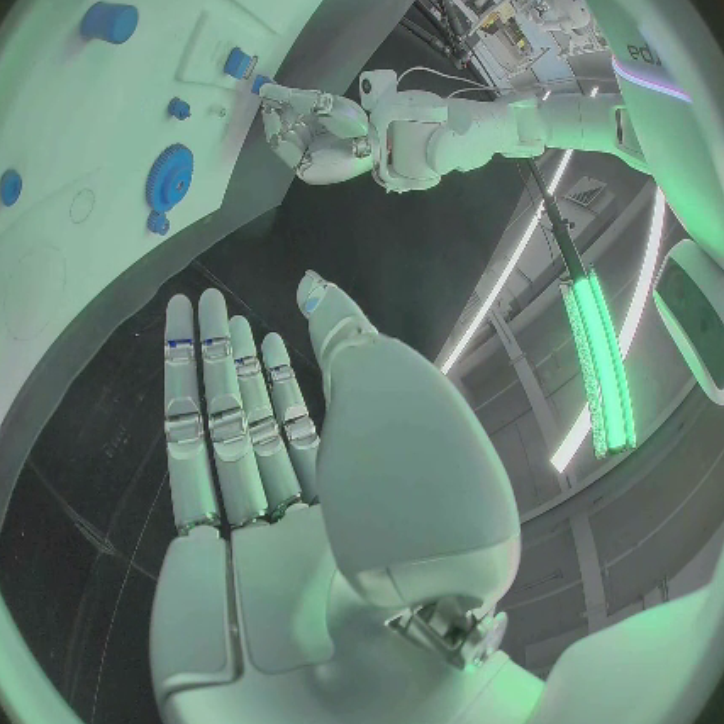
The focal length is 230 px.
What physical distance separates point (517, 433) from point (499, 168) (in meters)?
2.269

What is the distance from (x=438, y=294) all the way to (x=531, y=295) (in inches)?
87.55

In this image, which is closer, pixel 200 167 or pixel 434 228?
pixel 200 167

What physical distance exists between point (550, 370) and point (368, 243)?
2564 millimetres

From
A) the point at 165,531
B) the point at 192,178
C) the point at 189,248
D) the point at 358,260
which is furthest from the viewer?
the point at 358,260

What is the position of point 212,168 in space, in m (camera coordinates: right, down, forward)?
(-0.201, -0.214, 0.229)

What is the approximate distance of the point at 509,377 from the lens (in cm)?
245.0

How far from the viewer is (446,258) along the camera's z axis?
1.236m

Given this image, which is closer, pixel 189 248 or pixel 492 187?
pixel 189 248

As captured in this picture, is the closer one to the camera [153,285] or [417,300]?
[153,285]

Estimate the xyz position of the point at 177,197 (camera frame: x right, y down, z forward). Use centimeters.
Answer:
(-19.4, -14.2, 16.9)

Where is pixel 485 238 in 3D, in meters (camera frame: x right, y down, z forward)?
(0.786, -0.624, 1.254)

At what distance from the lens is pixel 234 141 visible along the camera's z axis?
235 mm

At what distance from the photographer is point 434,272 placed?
124.6 cm

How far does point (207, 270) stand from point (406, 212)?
95.0 centimetres

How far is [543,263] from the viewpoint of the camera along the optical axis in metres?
2.446

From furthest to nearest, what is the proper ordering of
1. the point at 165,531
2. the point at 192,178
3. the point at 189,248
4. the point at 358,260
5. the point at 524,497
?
1. the point at 524,497
2. the point at 358,260
3. the point at 165,531
4. the point at 189,248
5. the point at 192,178

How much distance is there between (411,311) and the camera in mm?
1290

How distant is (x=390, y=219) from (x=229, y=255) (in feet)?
2.549

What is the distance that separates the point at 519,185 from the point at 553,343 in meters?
1.772

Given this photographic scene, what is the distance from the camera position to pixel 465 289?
1.334 meters

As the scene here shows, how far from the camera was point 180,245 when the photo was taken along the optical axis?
265 mm

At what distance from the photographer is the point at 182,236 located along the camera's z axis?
257 mm
